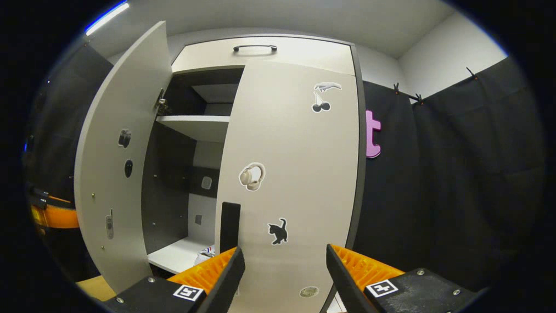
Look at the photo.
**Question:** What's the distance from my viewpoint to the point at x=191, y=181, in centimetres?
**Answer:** 62.6 cm

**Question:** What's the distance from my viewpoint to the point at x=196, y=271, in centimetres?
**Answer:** 8.5 cm

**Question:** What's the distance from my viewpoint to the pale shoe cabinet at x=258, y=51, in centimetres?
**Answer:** 36.5 cm

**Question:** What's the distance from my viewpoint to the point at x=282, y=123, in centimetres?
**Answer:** 30.8 cm

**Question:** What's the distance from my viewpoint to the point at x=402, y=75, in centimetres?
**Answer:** 122.1 cm

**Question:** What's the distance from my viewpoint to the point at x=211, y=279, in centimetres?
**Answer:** 8.1 cm

